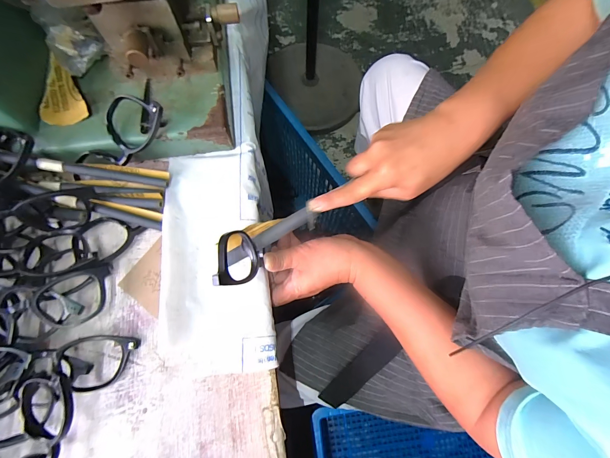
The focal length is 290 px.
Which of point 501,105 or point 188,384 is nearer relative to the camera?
point 501,105

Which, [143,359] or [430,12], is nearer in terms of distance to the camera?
[143,359]

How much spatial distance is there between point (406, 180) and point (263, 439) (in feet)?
0.874

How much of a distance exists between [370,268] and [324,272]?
0.047m

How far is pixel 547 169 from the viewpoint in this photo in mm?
193

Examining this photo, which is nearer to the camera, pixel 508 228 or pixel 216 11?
pixel 508 228

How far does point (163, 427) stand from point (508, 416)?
0.952 feet

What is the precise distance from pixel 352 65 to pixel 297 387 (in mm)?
1280

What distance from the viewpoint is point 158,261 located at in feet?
1.010

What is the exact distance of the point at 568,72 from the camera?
7.82 inches

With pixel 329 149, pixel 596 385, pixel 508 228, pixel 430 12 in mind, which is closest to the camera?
pixel 596 385

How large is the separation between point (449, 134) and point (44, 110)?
402 millimetres

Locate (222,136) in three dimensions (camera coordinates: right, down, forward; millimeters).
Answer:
(-90, -100, 318)

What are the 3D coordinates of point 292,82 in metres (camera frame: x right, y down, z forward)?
(-0.053, -0.601, 1.203)

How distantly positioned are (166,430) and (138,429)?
25 millimetres

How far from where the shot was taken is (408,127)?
0.271 m

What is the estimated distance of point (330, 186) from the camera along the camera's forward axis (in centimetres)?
74.4

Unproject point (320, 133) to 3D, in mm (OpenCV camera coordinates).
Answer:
(63, -393, 1199)

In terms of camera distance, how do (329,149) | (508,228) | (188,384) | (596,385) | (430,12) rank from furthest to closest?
1. (430,12)
2. (329,149)
3. (188,384)
4. (508,228)
5. (596,385)

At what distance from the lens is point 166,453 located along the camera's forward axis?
0.261 m

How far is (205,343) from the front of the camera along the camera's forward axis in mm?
275

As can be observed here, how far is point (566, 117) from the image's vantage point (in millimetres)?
178

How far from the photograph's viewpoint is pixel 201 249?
12.15 inches
